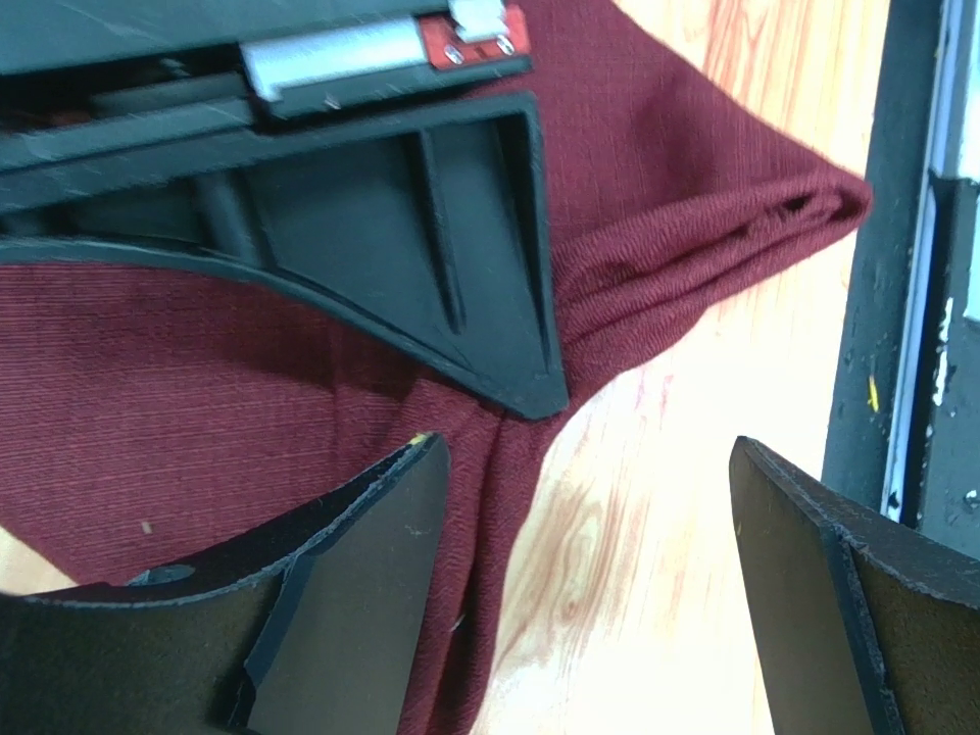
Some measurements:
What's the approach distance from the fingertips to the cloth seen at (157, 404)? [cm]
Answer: 1.9 cm.
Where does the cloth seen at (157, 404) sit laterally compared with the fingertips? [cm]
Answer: 11.0 cm to the left.
